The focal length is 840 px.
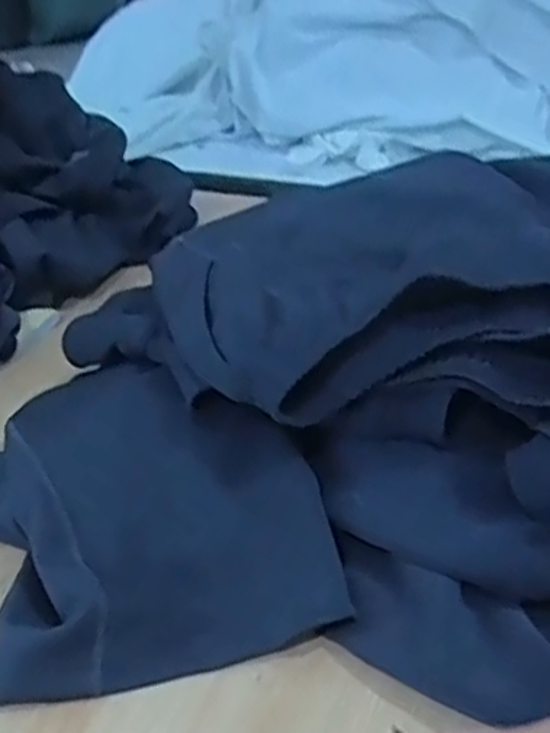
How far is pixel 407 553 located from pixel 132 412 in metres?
0.201

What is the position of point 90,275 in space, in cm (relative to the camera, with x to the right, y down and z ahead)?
(-18.7, -9.1, 85.3)

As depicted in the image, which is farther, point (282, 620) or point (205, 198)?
point (205, 198)

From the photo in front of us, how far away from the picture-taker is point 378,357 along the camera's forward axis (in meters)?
0.511

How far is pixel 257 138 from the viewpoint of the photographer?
1259mm

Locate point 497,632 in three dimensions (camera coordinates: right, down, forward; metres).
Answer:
(0.122, 0.146, 0.455)

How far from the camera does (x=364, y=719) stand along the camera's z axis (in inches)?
17.14

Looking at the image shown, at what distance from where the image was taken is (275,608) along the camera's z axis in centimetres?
47.5

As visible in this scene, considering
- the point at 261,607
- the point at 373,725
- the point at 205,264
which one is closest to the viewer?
the point at 373,725

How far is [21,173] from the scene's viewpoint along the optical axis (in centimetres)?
91.0

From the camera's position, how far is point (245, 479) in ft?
1.708

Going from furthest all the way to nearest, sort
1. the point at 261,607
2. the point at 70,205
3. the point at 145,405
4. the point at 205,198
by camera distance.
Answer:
the point at 205,198 > the point at 70,205 > the point at 145,405 > the point at 261,607

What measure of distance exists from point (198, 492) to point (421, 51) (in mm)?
860

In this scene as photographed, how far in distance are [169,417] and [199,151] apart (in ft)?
2.662

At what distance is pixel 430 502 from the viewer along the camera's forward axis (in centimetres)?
49.5

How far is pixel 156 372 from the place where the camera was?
57.9cm

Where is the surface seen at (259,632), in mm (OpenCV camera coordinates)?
(-9, 153, 469)

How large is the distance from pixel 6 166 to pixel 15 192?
28mm

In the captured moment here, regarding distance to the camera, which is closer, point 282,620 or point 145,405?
point 282,620

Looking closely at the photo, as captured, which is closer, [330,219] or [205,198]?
[330,219]

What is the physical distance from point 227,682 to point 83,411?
0.221 m

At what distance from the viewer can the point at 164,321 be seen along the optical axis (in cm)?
58.3

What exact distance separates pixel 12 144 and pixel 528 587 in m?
0.720
